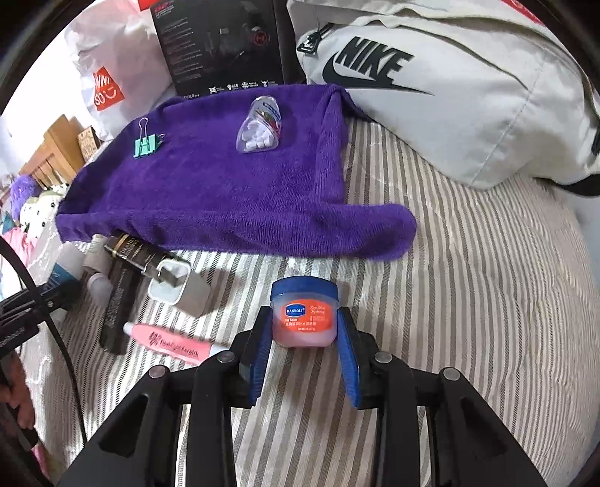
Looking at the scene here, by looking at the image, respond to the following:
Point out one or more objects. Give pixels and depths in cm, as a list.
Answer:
- striped bed [469,300]: 12.2 cm
- lip balm jar [305,317]: 10.8 cm

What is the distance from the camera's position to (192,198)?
0.179 metres

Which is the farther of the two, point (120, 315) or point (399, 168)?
point (399, 168)

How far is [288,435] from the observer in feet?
0.308

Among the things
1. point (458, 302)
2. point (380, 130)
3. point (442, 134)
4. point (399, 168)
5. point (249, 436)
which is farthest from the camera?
point (380, 130)

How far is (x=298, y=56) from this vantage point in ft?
0.784

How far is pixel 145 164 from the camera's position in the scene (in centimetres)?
22.2

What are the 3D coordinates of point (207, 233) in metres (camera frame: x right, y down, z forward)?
(-0.058, -0.013, 0.129)

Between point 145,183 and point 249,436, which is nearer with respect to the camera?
point 249,436

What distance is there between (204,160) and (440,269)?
0.231 m

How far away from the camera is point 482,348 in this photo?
0.105 metres

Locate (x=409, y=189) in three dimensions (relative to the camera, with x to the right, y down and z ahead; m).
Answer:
(0.087, -0.054, 0.173)

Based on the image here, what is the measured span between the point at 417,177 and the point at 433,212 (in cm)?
4.1

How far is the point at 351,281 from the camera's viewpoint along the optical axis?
0.137 metres

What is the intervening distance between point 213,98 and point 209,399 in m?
0.318

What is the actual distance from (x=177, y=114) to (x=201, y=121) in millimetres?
47

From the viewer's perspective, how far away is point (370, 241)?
118mm

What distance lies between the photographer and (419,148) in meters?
0.185
